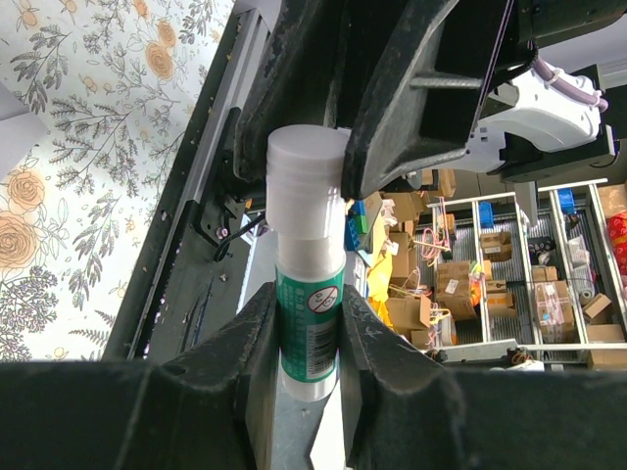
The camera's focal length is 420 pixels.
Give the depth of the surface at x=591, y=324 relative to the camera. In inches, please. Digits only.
131.2

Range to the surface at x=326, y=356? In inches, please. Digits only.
5.1

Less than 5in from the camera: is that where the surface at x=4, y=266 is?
No

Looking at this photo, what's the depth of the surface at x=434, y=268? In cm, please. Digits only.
400.5

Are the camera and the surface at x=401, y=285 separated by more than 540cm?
No

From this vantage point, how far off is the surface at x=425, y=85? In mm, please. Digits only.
110

